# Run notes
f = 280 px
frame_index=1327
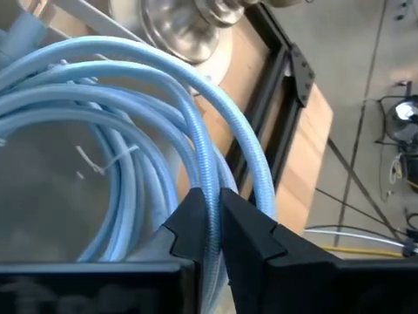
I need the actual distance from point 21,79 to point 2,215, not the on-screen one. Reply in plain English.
The segment joining point 21,79 and point 2,215 has a length of 97 mm.
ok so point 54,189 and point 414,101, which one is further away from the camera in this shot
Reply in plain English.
Of point 54,189 and point 414,101, the more remote from the camera is point 414,101.
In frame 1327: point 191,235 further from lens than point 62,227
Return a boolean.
False
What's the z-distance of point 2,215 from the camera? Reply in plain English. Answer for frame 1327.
The distance between the lens and point 2,215 is 163 mm.
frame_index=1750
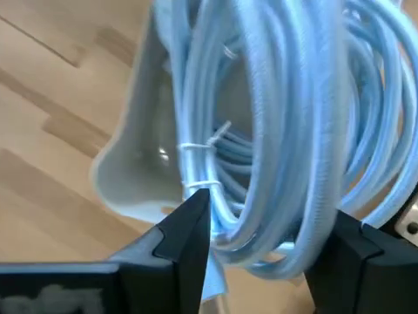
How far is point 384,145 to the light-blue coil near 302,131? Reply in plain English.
From point 384,145 to the light-blue coil near 302,131 it is 72 mm.
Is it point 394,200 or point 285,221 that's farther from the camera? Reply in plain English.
Between point 394,200 and point 285,221, the more distant from the lens is point 394,200.
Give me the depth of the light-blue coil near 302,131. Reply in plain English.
The distance between the camera and the light-blue coil near 302,131 comes out to 76 mm.
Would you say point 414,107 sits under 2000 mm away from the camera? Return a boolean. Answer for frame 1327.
False
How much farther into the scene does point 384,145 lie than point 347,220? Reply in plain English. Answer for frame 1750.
Subtracting the depth of point 347,220 from that of point 384,145 gives 46 mm.
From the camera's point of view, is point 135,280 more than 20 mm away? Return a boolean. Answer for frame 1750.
True
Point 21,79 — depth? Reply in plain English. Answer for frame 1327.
From the lens, point 21,79 is about 113 mm away.
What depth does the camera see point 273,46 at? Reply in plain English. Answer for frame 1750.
Looking through the camera, point 273,46 is about 77 mm away.
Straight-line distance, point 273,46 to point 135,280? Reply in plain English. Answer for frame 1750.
As the crow flies, point 273,46 to point 135,280 is 67 mm.
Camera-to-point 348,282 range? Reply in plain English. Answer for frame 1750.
Along the camera's viewing axis, point 348,282 is 67 mm out.
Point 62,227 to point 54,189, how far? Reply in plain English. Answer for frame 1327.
The actual distance between point 62,227 and point 54,189 is close to 26 mm.
